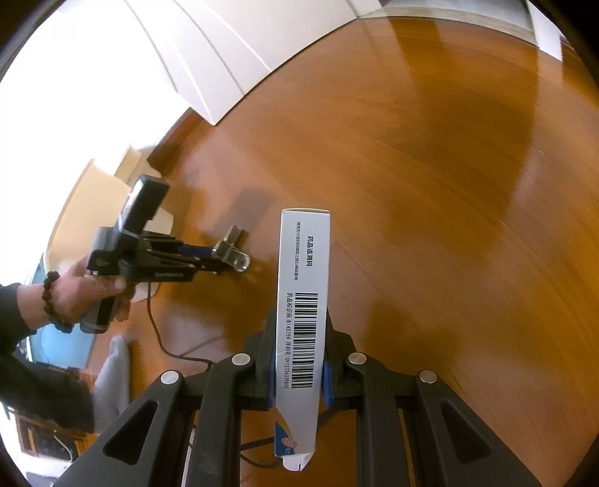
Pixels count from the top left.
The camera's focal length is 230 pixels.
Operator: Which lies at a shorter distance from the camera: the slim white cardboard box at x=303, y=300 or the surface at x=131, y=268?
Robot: The slim white cardboard box at x=303, y=300 is nearer.
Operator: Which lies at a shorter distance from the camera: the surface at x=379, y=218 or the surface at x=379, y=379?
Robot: The surface at x=379, y=379 is nearer.
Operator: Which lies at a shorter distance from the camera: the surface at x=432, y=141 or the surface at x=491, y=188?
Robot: The surface at x=491, y=188 is nearer.
